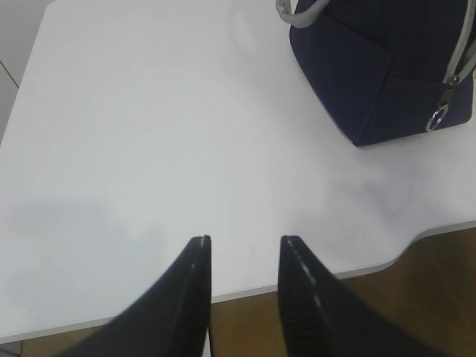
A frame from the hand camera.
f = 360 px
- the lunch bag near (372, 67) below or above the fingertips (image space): Above.
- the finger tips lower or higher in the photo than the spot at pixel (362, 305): Higher.
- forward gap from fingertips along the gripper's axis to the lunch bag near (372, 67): 23.8 centimetres.
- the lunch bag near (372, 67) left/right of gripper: Right.
